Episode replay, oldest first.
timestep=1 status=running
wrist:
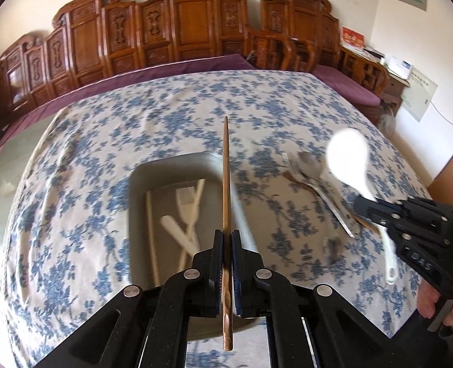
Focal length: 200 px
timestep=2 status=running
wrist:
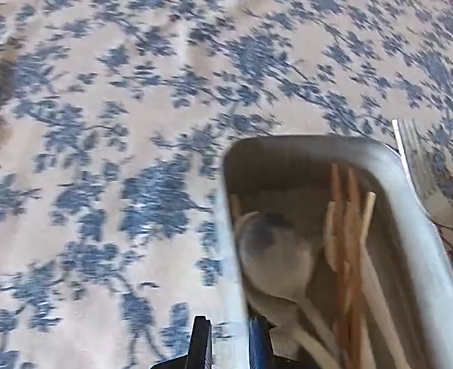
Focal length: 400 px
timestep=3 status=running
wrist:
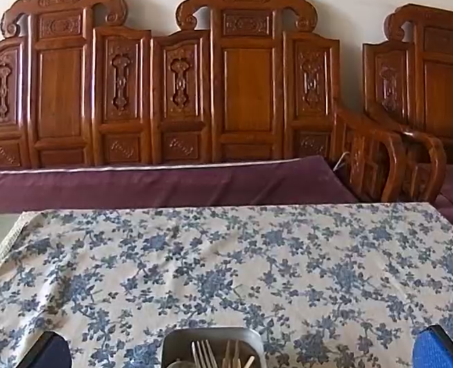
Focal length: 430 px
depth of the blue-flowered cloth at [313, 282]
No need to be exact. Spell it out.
Seventy centimetres.
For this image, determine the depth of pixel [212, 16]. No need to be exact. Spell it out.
One hundred fifty centimetres.
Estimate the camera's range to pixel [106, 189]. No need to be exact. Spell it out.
One hundred thirty-four centimetres.
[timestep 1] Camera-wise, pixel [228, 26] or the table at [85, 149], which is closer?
The table at [85, 149].
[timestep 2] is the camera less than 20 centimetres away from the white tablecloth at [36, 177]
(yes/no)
No.
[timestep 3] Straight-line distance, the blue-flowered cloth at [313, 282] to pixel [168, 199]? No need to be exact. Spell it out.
Sixty-seven centimetres.
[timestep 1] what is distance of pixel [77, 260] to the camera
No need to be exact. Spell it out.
Twenty centimetres.
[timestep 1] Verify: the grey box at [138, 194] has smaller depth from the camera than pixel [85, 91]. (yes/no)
Yes.
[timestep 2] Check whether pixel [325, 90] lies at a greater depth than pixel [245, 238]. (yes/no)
Yes.
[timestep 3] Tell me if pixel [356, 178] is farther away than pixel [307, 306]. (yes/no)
Yes.
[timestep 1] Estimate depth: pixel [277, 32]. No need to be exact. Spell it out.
One hundred two centimetres.
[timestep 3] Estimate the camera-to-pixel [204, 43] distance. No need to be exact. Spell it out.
One hundred fifty-two centimetres.
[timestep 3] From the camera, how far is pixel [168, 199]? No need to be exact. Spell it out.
One hundred twenty-seven centimetres.
